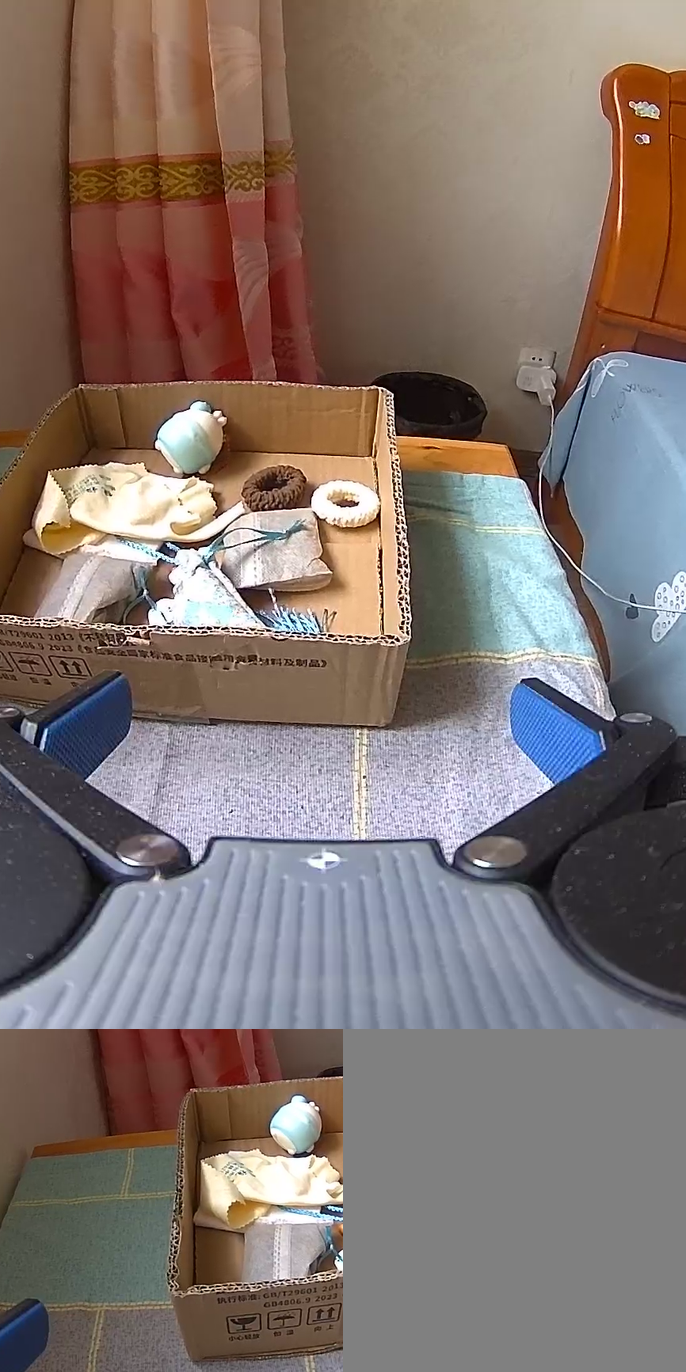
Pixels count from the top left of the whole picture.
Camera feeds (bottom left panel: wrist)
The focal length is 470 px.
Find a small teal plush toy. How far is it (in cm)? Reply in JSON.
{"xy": [294, 1124], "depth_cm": 43.0}
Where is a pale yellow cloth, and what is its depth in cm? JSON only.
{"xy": [269, 1180], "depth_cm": 39.4}
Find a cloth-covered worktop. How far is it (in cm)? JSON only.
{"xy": [93, 1225], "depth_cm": 42.3}
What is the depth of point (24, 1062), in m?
0.54
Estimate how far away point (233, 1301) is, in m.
0.26
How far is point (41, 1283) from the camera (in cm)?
37.4
